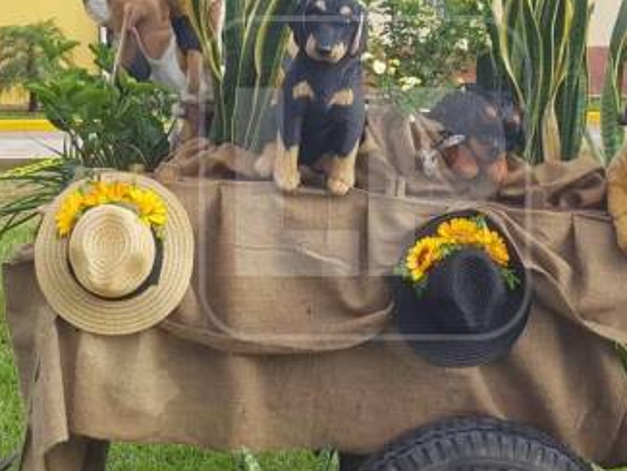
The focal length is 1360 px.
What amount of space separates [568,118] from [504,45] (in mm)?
300

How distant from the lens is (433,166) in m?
3.32

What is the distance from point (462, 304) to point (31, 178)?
1.32 meters

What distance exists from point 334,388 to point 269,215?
425 mm

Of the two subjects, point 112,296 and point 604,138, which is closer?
point 112,296

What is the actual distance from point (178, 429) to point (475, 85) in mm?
1164

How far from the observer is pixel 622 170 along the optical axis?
3141mm

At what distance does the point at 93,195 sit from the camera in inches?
118

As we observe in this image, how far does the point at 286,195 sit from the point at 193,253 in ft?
0.82

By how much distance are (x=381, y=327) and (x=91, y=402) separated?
660 millimetres

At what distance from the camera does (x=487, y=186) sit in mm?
3273

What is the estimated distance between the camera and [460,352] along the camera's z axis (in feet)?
10.1

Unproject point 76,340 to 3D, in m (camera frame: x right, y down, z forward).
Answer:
(-0.52, 0.23, 3.01)

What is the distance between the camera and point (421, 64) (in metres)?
3.48

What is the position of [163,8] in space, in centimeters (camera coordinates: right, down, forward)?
(-41, -62, 374)

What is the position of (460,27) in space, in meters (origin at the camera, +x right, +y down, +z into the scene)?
(0.37, -0.53, 3.45)

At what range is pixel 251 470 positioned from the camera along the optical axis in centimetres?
300

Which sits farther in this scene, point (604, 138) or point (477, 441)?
point (604, 138)

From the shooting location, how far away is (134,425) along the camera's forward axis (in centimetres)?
304

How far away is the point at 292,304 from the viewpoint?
308cm
